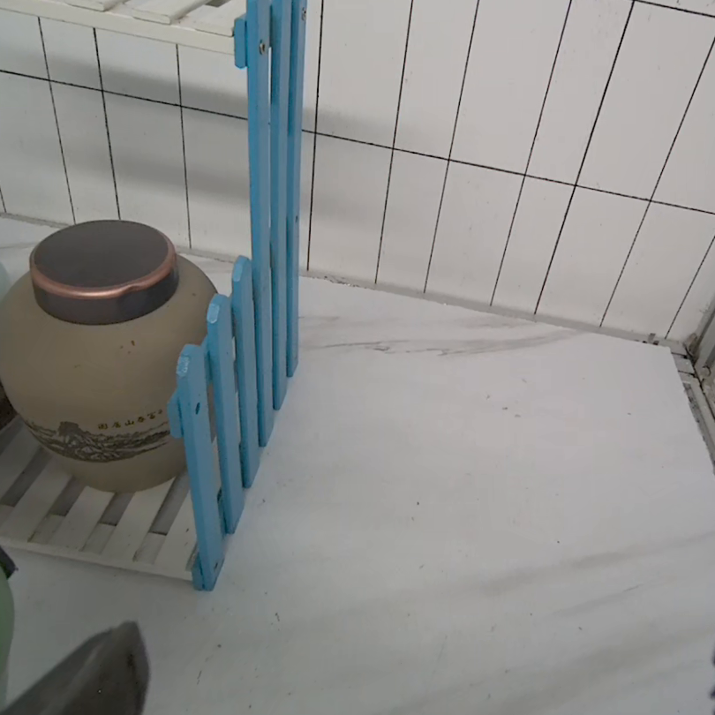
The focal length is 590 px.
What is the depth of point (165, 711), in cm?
30.8
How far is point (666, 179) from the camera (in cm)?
58.0
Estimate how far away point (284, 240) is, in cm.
40.1
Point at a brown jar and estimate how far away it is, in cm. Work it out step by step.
Pixel: (101, 316)
Edge pixels: (75, 477), (119, 221)
Span in pixels = √((119 − 75)² + (477 − 221)²) = 260 px
Real span ≈ 14.2 cm
Distance = focal length × real span / span in pixels = 590 × 14.2 / 260 = 32.2 cm
